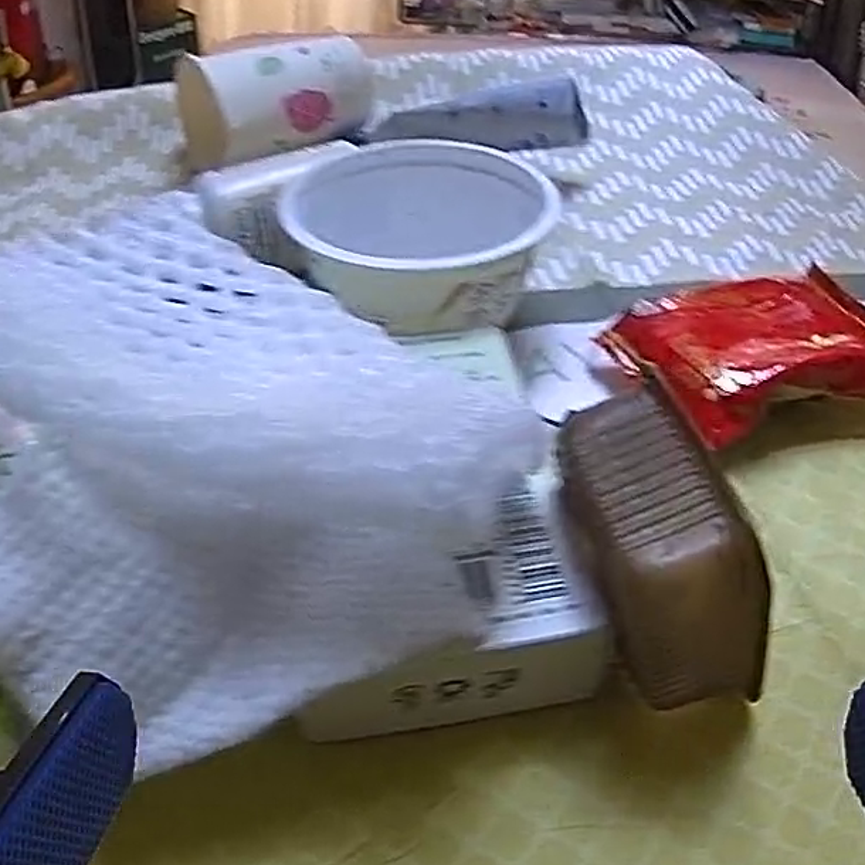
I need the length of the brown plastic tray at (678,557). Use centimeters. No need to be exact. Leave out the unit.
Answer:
7
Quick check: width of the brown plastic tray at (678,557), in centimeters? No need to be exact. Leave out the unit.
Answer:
3
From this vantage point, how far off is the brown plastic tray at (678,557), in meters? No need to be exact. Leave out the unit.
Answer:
0.17
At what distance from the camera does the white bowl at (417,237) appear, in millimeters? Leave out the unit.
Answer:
303
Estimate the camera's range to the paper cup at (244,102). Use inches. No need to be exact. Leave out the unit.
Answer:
15
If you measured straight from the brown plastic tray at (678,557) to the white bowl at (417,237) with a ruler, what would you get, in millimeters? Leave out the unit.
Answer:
176
